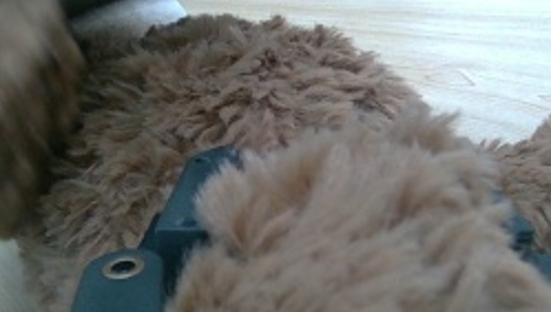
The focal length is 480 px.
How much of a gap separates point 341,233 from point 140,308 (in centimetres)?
3.1

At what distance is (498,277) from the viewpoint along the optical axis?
2.50 inches

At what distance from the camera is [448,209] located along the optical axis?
7.6 centimetres

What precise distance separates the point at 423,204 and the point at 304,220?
0.019m

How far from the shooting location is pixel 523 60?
0.959ft

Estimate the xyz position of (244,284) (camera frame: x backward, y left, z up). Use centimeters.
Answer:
(-6.8, 0.4, -1.8)

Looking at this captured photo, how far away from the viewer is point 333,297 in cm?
6.5

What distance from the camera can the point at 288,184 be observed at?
0.265ft

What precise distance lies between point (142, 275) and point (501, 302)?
0.163 ft

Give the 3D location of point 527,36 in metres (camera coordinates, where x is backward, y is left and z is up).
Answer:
(-0.314, -0.166, 0.079)

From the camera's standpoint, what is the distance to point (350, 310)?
6.3 centimetres

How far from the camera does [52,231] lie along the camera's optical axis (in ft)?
0.393

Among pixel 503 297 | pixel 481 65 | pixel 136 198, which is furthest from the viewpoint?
pixel 481 65

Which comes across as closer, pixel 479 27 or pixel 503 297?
pixel 503 297

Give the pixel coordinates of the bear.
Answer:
[255,82]

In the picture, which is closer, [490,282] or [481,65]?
[490,282]

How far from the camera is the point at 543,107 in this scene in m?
0.253

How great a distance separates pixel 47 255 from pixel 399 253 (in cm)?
9.1
